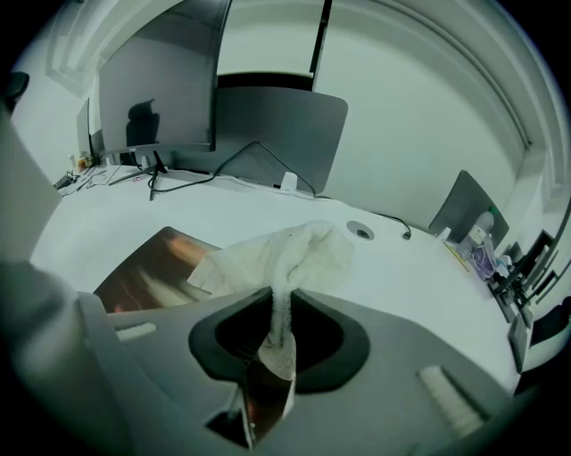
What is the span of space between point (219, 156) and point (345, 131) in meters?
0.409

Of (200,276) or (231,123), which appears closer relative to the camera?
(200,276)

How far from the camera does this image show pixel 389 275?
0.201m

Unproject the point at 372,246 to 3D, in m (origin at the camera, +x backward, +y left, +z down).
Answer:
(-0.256, -0.186, 0.047)

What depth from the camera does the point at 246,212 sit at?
276 mm

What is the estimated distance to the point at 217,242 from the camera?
20.2 cm

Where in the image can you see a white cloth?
(285, 255)

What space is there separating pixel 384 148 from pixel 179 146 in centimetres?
59.9

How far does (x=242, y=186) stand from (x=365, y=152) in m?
0.424

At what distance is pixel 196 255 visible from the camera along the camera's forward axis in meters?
0.171

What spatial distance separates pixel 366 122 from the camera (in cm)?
34.0

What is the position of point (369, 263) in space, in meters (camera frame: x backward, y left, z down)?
(-0.219, -0.156, 0.072)

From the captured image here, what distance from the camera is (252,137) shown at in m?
0.305

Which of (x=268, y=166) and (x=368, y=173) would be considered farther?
(x=368, y=173)

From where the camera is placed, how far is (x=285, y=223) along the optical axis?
269 millimetres

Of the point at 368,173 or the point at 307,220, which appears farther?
the point at 368,173

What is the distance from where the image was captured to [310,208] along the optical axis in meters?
0.327

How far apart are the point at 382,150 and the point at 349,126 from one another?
142 millimetres
